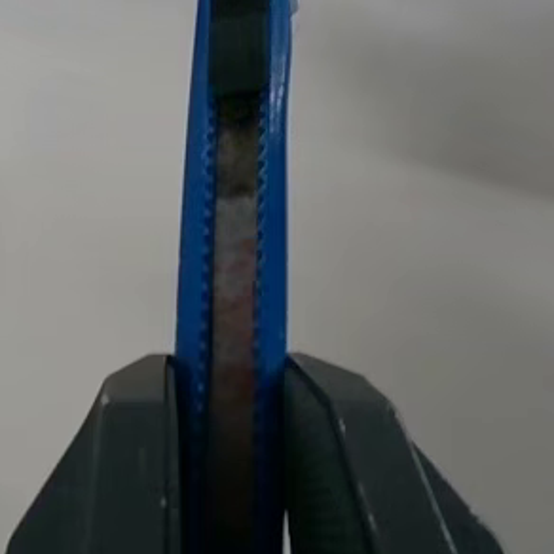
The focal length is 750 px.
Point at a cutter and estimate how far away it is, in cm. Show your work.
Position in the image: (234, 249)
Endpoints: (178, 303), (286, 305)
Size in the image = √((286 - 178)² + (305 - 303)²) = 108 px
Real size ≈ 1.4 cm
Depth = focal length · real size / size in the image = 750 · 1.4 / 108 = 9.7 cm
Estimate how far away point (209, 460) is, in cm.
8.5
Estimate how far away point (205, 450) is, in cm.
8.6
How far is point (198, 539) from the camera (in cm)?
8.4
